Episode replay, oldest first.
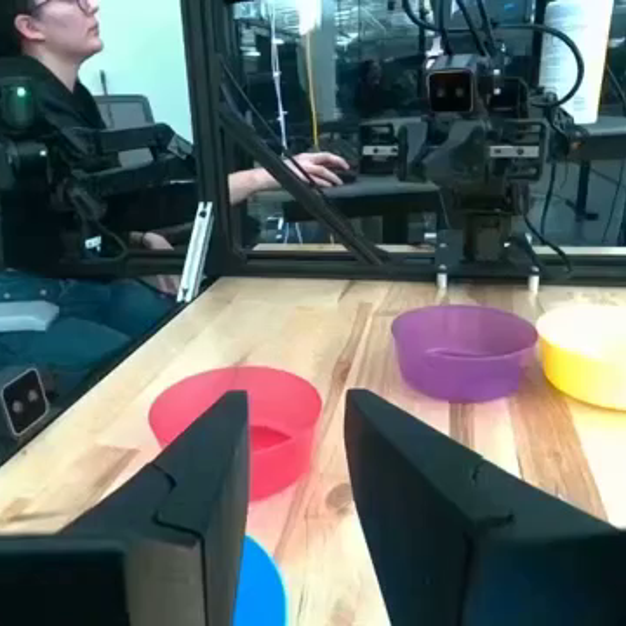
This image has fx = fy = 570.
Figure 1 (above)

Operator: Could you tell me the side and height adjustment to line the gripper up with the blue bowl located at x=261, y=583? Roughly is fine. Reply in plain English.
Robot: You'd go 1 cm to the left and 14 cm down.
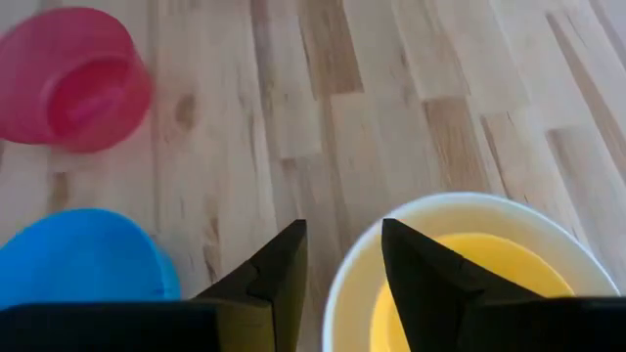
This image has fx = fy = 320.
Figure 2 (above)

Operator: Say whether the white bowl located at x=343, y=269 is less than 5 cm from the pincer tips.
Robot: No.
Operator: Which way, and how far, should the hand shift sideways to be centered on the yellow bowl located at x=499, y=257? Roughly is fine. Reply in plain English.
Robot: Roughly 10 cm to the right for the yellow bowl located at x=499, y=257.
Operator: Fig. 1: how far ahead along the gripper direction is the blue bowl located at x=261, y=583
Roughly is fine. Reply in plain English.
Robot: Roughly 10 cm ahead of the tips.
